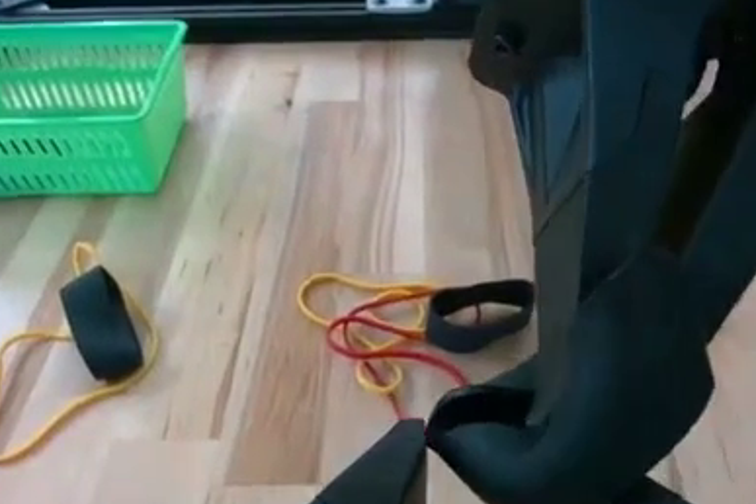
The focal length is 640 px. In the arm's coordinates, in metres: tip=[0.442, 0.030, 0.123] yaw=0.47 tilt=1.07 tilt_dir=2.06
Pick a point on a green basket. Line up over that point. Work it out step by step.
Green basket: at (57, 139)
Where the gripper would land: (486, 450)
Gap right in the picture ≈ -0.210 m
Gap up in the picture ≈ 0.242 m
Picture right, in the arm's axes = (cos(yaw), sin(yaw)) = (cos(0.47), sin(0.47)) = (0.892, 0.453)
Picture up, in the arm's axes = (-sin(yaw), cos(yaw)) = (-0.453, 0.892)
Move = gap right * picture right + gap up * picture up = -0.210 * (0.892, 0.453) + 0.242 * (-0.453, 0.892) = (-0.297, 0.121) m
New position = tip + move = (0.442, 0.030) + (-0.297, 0.121) = (0.145, 0.151) m
Distance to move = sqrt((-0.297)^2 + 0.121^2) = 0.321 m
Lined up to begin with (within 0.02 m)? 0.321 >= 0.02, so no
